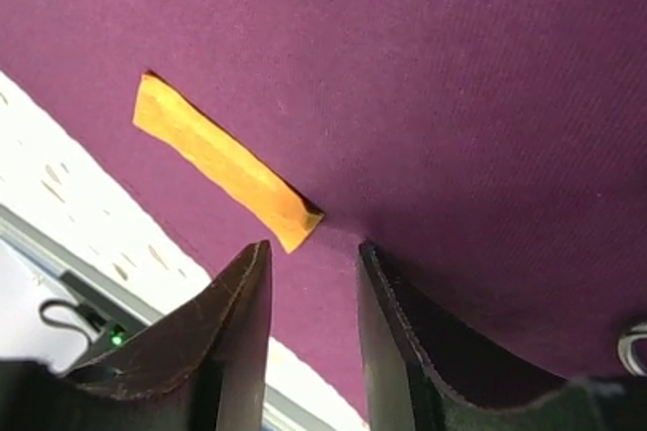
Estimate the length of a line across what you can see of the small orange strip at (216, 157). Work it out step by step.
True size ~ 5.8 cm
Edge pixels: (137, 91), (309, 235)
Apparent size = sqrt((309 - 137)**2 + (235 - 91)**2) = 224 px
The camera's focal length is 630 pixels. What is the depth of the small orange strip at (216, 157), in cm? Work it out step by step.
Distance = focal length * true size / apparent size = 630 * 5.8 / 224 = 16.3 cm
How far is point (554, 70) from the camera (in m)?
0.079
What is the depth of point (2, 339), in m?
0.714
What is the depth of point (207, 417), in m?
0.070
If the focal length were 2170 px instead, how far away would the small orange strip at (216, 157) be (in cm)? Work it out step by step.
Distance = focal length * true size / apparent size = 2170 * 5.8 / 224 = 56.2 cm
